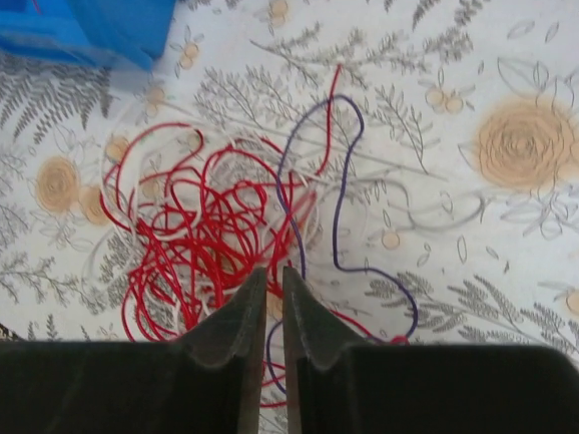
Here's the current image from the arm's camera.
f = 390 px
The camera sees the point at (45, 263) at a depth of 10.7 inches.
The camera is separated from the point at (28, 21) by 8.5 inches.
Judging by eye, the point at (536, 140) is 7.5 inches from the camera.
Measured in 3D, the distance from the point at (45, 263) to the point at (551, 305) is 12.2 inches.
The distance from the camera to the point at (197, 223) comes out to 9.2 inches.
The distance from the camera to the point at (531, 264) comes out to 7.4 inches.
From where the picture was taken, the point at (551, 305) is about 7.3 inches away.
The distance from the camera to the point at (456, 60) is 8.0 inches.
